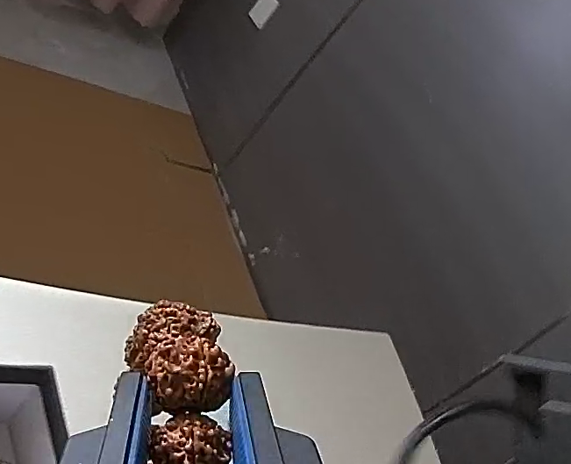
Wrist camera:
Prompt: Now determine: the surface at [504, 303] or the white table located at [324, 368], which is farther from the camera?
Response: the surface at [504, 303]

Prompt: Work out how far the white table located at [324, 368] is from the surface at [390, 212].
Response: ~565 millimeters

Prompt: What's the 3D distance the surface at [504, 303] to the surface at [18, 153]?
Response: ~887 millimeters

Prompt: How far is the surface at [486, 162] away from the surface at [421, 370]?
Response: ~332 millimeters

Prompt: The surface at [477, 383] is how far from the camera?
Response: ~732 millimeters

